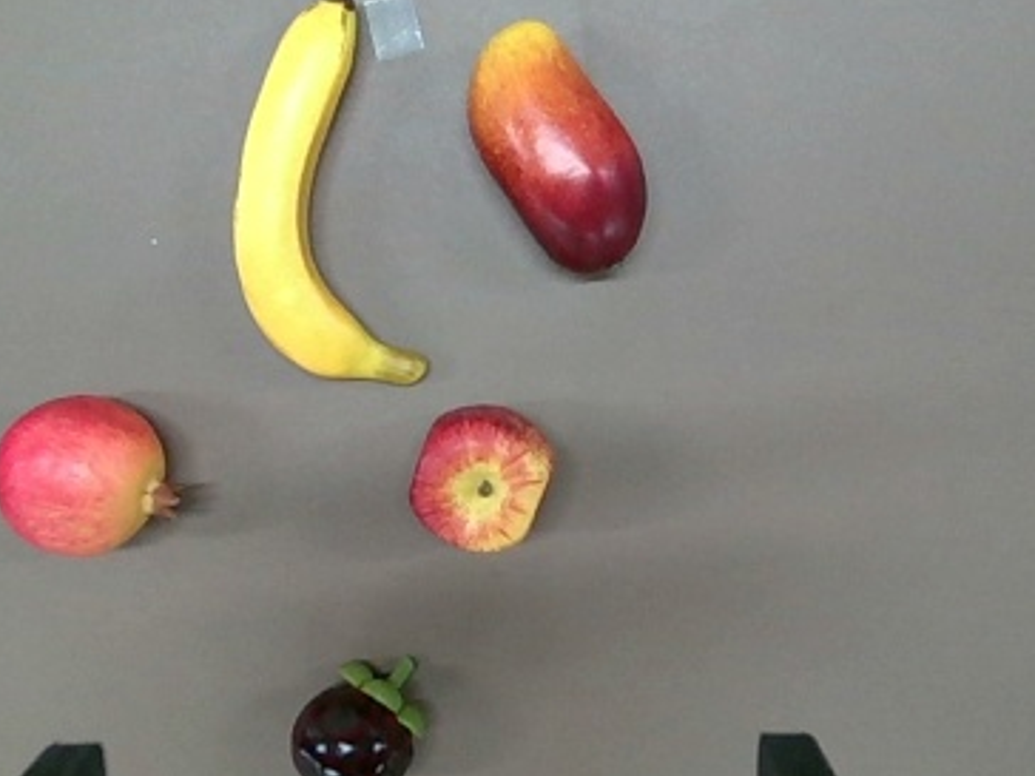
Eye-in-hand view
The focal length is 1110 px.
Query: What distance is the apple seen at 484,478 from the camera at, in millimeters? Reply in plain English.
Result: The apple seen at 484,478 lies at roughly 511 millimeters from the camera.
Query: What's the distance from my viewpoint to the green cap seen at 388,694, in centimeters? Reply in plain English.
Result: Looking through the camera, the green cap seen at 388,694 is about 55.3 centimeters away.
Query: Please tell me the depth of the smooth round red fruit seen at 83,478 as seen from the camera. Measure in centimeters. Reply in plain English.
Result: Measured from the camera, the smooth round red fruit seen at 83,478 is 51.1 centimeters away.
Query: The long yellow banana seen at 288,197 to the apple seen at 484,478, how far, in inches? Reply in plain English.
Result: The distance of the long yellow banana seen at 288,197 from the apple seen at 484,478 is about 6.4 inches.
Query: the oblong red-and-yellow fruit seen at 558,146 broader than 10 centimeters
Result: no
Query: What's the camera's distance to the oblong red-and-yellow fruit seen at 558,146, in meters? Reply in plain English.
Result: The distance from the camera to the oblong red-and-yellow fruit seen at 558,146 is 0.497 meters.
